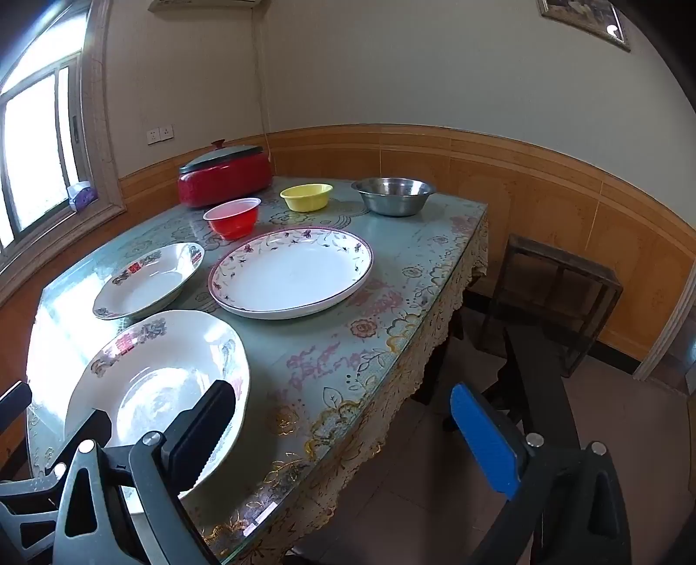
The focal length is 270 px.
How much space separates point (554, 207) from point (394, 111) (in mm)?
927

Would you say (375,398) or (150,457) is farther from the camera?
(375,398)

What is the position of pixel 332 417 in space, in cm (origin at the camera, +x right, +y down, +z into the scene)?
(-0.8, 8.6, 19.0)

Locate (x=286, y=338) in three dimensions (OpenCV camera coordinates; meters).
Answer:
(-0.056, 0.035, 0.259)

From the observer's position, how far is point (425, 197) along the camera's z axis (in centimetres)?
46.5

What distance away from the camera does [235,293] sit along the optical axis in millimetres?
309

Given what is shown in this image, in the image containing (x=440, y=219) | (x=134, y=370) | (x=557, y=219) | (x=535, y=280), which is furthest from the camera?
(x=535, y=280)

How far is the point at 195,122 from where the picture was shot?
1169 millimetres

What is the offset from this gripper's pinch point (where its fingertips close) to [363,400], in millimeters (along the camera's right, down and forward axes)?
(14, 39, 70)

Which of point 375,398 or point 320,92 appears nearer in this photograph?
point 375,398

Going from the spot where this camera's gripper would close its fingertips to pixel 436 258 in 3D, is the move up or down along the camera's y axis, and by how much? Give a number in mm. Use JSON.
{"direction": "up", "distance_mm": 100}

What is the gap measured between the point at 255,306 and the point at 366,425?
173mm

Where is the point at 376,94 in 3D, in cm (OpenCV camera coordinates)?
(17.4, -111.1, 110.0)

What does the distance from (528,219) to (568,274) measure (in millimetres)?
329

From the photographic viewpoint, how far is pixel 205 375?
0.204 metres

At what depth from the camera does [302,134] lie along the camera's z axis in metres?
1.516

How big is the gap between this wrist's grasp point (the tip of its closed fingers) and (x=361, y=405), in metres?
0.080

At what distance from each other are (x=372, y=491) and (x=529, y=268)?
1200mm

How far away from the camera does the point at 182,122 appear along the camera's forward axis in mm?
1102

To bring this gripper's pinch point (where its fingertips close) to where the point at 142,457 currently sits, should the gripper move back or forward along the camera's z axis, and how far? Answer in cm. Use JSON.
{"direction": "back", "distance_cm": 7.8}

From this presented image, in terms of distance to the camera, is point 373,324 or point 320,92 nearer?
point 373,324

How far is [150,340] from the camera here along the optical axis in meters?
0.219

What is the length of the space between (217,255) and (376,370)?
0.344m

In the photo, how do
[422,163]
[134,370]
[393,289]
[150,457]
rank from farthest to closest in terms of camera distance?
[422,163] > [393,289] > [134,370] > [150,457]

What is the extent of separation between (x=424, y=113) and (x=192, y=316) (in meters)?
1.361

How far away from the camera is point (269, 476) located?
15.1 cm

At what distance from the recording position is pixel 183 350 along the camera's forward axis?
0.220m
